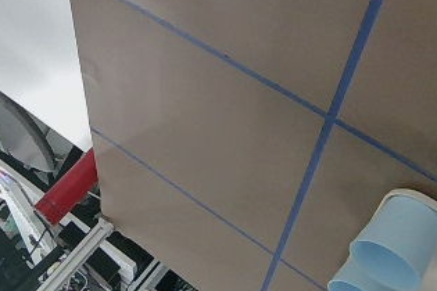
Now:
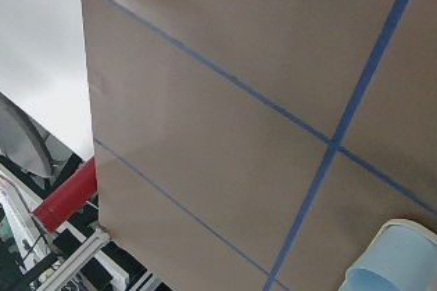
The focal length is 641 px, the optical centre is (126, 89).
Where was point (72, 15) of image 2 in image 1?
[62, 5]
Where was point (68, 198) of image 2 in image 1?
[69, 190]
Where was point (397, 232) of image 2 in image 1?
[399, 202]
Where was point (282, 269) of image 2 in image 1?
[286, 248]
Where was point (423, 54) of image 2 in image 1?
[415, 19]
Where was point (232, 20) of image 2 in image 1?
out of view
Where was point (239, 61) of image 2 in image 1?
[230, 39]
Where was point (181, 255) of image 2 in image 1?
[185, 240]
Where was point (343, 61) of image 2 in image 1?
[334, 32]
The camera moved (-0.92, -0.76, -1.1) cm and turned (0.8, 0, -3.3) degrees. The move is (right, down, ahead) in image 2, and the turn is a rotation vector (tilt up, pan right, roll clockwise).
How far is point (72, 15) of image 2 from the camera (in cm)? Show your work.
In image 1: (62, 5)
Lens distortion: small
Corrected for the turn = (62, 5) rotated by (-0.8, 0, 3.3) degrees = (67, 11)
Disparity in x = 67 − 72 = -5 px, too small to triangulate
Depth by eye ≈ 117.7 cm
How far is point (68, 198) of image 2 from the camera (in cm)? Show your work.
In image 1: (69, 190)
Lens distortion: small
Corrected for the turn = (69, 190) rotated by (-0.8, 0, 3.3) degrees = (63, 196)
Disparity in x = 63 − 68 = -5 px, too small to triangulate
Depth by eye ≈ 139.6 cm
